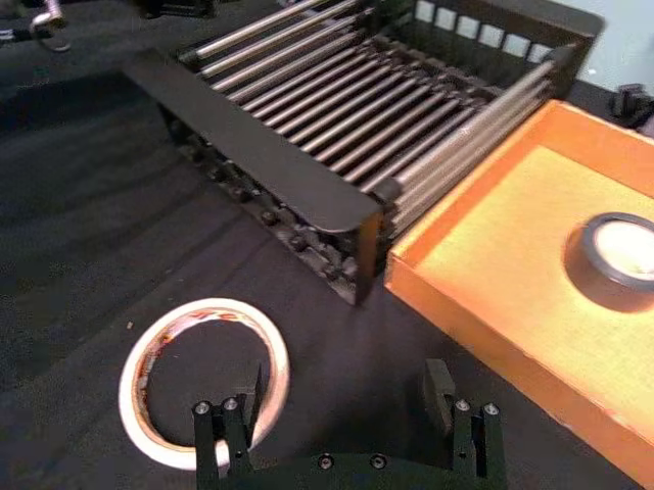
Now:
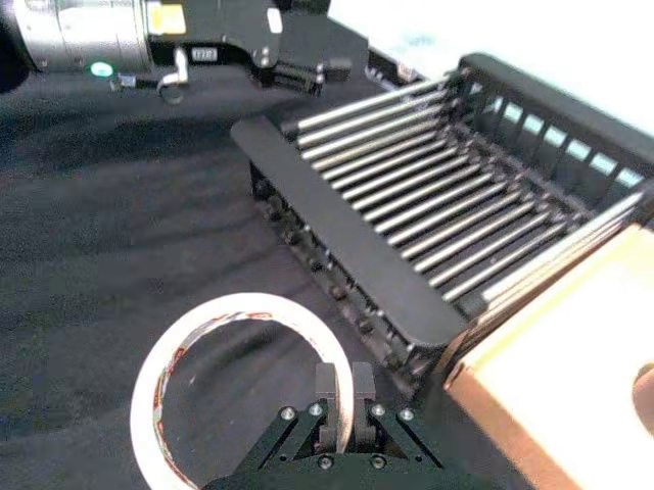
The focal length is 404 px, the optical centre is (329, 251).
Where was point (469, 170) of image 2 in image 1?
[393, 78]
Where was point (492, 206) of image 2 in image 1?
[419, 109]
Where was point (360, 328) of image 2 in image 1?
[294, 246]
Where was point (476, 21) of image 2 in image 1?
out of view
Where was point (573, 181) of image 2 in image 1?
[494, 70]
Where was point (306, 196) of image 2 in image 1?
[207, 116]
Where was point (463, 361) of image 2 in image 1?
[393, 253]
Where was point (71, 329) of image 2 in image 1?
out of view
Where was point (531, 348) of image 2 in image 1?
[466, 236]
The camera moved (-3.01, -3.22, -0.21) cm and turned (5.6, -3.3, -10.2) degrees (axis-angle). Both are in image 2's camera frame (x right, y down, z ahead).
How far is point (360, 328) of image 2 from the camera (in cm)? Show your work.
Match in image 1: (294, 246)
Lens distortion: small
Corrected for the turn = (294, 246) rotated by (-5.6, 3.3, 10.2) degrees = (315, 281)
Parallax in y = 281 − 328 = -47 px
Pixels from centre = 281 − 251 = 30 px
Depth = (focal length × move down − pixels from centre × move ahead) / parallax = (404 × (-3.22) − 30 × (-0.21)) / (-47) = (-1300.88 − (-6.3)) / (-47) = -1294.58 / (-47) = 27.5 cm
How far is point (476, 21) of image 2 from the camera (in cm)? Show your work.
Match in image 1: out of view, so can't triangulate
Depth ≈ 47.7 cm
